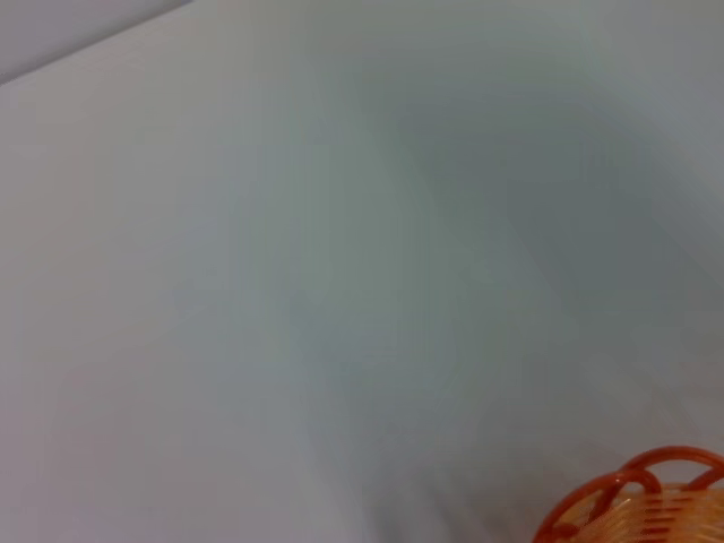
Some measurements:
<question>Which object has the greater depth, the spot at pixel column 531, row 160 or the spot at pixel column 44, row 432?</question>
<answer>The spot at pixel column 531, row 160.</answer>
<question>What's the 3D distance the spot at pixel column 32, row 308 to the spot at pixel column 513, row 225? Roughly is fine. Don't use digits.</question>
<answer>Nineteen centimetres.</answer>
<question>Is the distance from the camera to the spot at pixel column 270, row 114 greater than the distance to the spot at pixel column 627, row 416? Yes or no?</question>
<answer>Yes.</answer>
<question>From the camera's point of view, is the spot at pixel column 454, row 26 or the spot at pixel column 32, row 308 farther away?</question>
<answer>The spot at pixel column 454, row 26.</answer>
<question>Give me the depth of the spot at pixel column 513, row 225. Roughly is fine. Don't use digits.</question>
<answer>Twenty-eight centimetres.</answer>
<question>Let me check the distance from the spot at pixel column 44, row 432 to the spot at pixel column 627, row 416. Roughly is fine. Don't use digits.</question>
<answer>Twenty centimetres.</answer>
